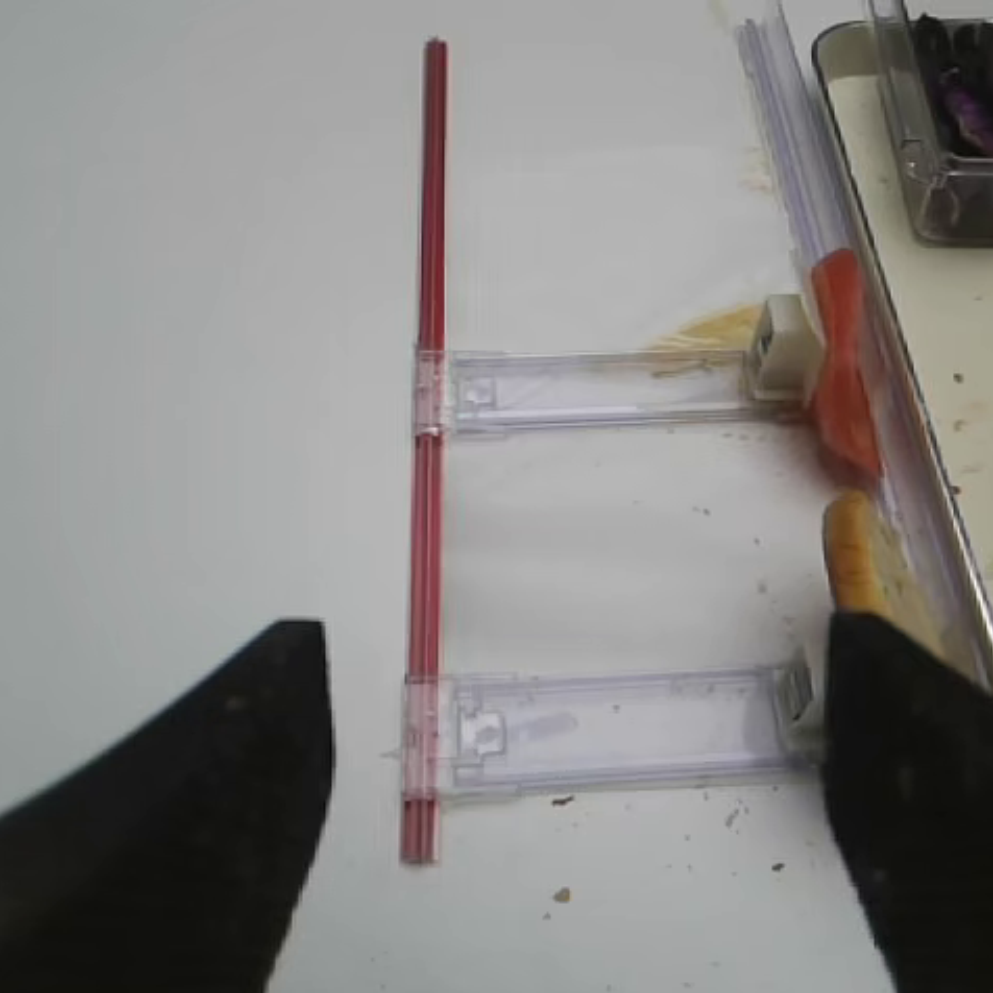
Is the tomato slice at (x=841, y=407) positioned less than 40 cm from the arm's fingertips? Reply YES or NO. YES
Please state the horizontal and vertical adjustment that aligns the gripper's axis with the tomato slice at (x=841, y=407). right by 9.6 cm; down by 4.6 cm
